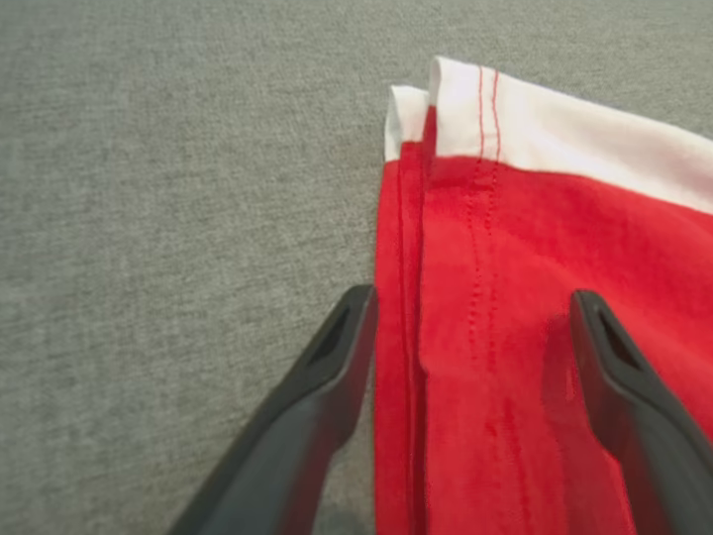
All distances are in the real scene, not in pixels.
The distance separating the spot at (611,203) and the spot at (180,23) is roughly 14 cm.
Measured from the camera, the spot at (244,172) is 13 cm away.
The spot at (611,203) appears at a camera distance of 12 cm.
